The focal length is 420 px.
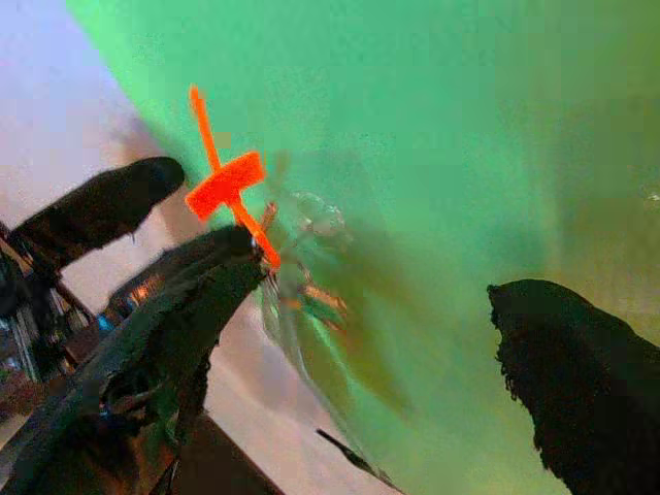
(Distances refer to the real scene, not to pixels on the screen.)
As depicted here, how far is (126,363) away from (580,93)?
88 mm

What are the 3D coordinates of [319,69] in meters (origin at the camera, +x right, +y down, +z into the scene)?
(-0.002, -0.042, 0.102)

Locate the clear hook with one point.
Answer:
[310, 219]

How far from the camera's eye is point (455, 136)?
0.091 m

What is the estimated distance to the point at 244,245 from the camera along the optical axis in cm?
14.1

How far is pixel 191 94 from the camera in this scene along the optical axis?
13.7cm

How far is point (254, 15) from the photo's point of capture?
10.3cm

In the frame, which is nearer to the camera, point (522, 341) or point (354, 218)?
point (522, 341)

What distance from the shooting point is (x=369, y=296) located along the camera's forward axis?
156 millimetres

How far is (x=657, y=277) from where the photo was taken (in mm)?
90

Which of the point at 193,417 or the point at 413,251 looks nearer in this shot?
the point at 193,417

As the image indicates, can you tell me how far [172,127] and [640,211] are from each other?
0.151 meters

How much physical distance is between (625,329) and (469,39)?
5.8 centimetres

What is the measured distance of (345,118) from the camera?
0.107 metres

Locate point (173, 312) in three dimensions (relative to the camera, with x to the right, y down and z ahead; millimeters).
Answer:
(-27, 12, 72)

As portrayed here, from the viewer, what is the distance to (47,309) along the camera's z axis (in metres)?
0.155

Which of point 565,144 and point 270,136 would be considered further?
point 270,136

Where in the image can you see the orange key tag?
(228, 180)

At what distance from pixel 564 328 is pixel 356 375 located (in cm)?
15.1
